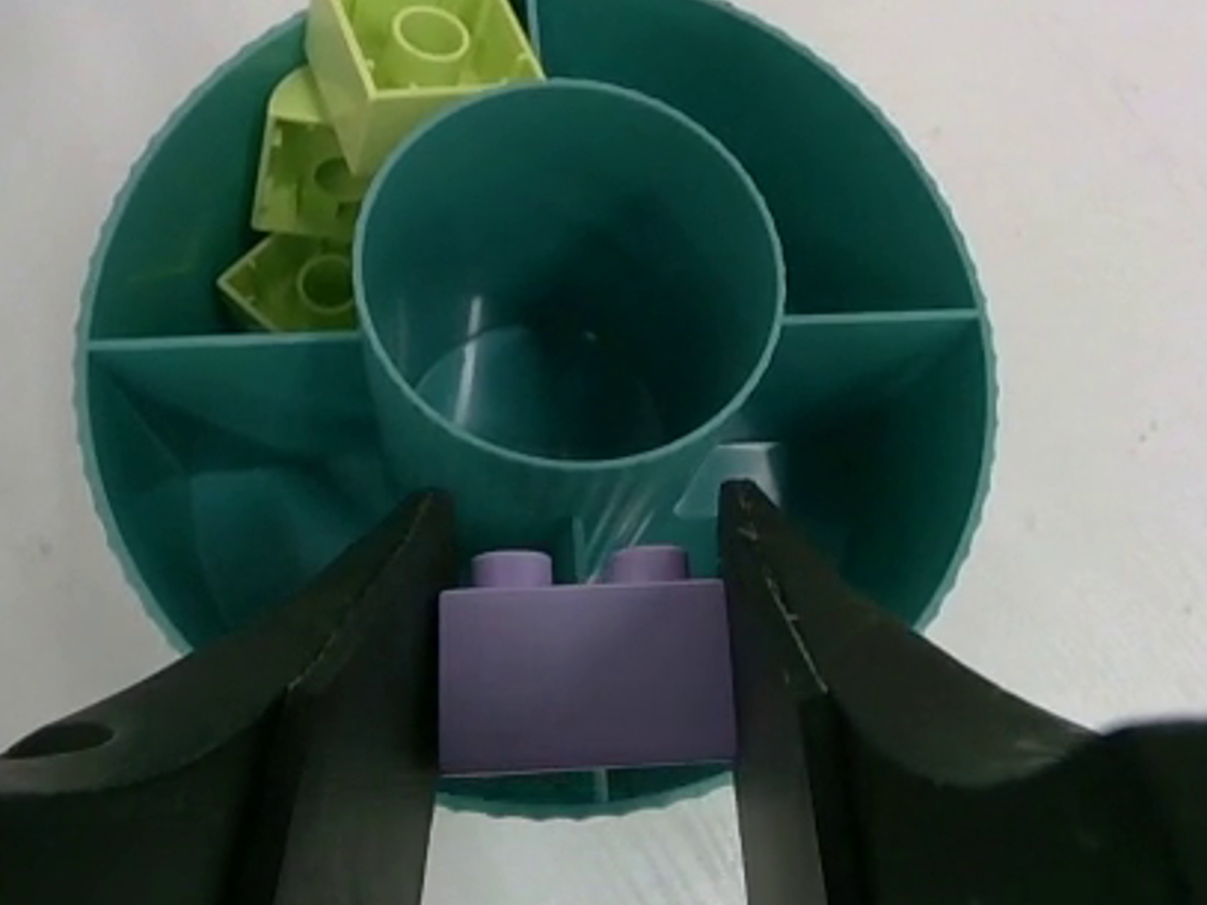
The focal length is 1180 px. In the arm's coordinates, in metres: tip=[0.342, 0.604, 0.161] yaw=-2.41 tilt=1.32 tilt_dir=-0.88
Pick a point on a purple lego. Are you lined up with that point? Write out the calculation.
Purple lego: at (576, 675)
Going straight down, the gripper lands at: (564, 572)
Gap right in the image ≈ -0.003 m
Gap up in the image ≈ -0.023 m
Image right, in the arm's axes = (cos(yaw), sin(yaw)) = (cos(-2.41), sin(-2.41)) = (-0.744, -0.668)
Image up, in the arm's axes = (-sin(yaw), cos(yaw)) = (0.668, -0.744)
Move = gap right · image right + gap up · image up = -0.003 · (-0.744, -0.668) + (-0.023) · (0.668, -0.744) = (-0.013, 0.019) m
Goal = tip + move = (0.342, 0.604) + (-0.013, 0.019) = (0.329, 0.623) m
Distance to move = √((-0.013)² + 0.019²) = 0.023 m
Lined up (within 0.02 m)? 0.023 ≥ 0.02, so no
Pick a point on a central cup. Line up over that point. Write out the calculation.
Central cup: at (570, 262)
Going straight down, the gripper lands at: (564, 572)
Gap right in the image ≈ 0.001 m
Gap up in the image ≈ 0.065 m
Image right, in the arm's axes = (cos(yaw), sin(yaw)) = (cos(-2.41), sin(-2.41)) = (-0.744, -0.668)
Image up, in the arm's axes = (-sin(yaw), cos(yaw)) = (0.668, -0.744)
Move = gap right · image right + gap up · image up = 0.001 · (-0.744, -0.668) + 0.065 · (0.668, -0.744) = (0.043, -0.049) m
Goal = tip + move = (0.342, 0.604) + (0.043, -0.049) = (0.385, 0.555) m
Distance to move = √(0.043² + (-0.049)²) = 0.065 m
Lined up to begin with (within 0.02 m)? 0.065 ≥ 0.02, so no
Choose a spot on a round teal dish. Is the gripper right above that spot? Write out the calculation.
Round teal dish: at (232, 440)
Going straight down, the gripper lands at: (564, 572)
Gap right in the image ≈ -0.058 m
Gap up in the image ≈ 0.033 m
Image right, in the arm's axes = (cos(yaw), sin(yaw)) = (cos(-2.41), sin(-2.41)) = (-0.744, -0.668)
Image up, in the arm's axes = (-sin(yaw), cos(yaw)) = (0.668, -0.744)
Move = gap right · image right + gap up · image up = -0.058 · (-0.744, -0.668) + 0.033 · (0.668, -0.744) = (0.065, 0.014) m
Goal = tip + move = (0.342, 0.604) + (0.065, 0.014) = (0.407, 0.618) m
Distance to move = √(0.065² + 0.014²) = 0.066 m
Lined up (within 0.02 m)? 0.066 ≥ 0.02, so no
